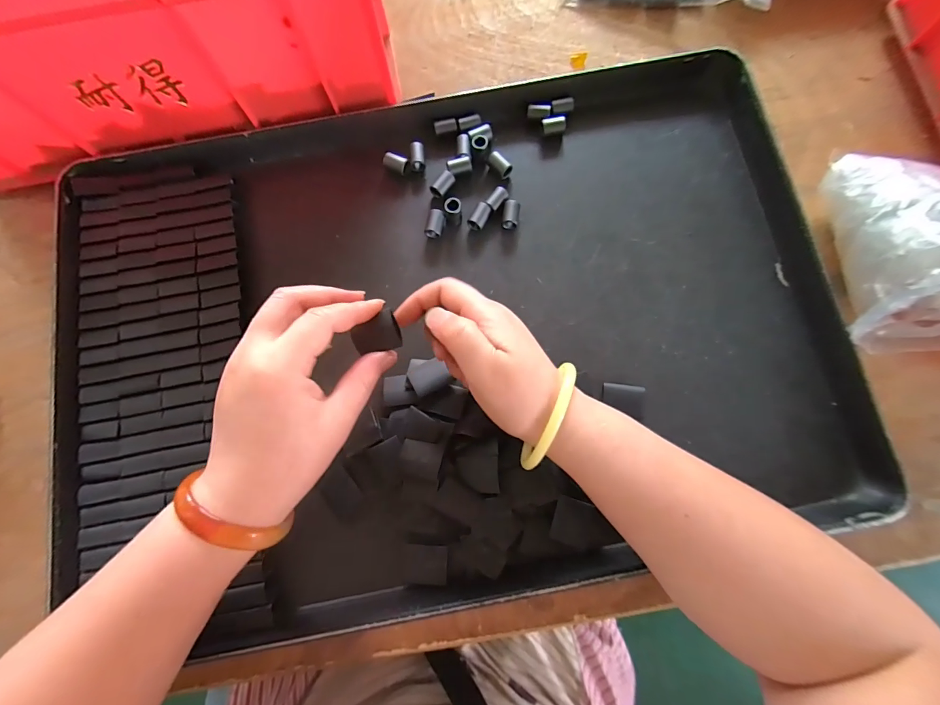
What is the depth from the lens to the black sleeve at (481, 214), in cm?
33.6
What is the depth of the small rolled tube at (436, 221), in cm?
33.6
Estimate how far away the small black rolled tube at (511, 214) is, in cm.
33.6
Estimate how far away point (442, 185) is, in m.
0.336
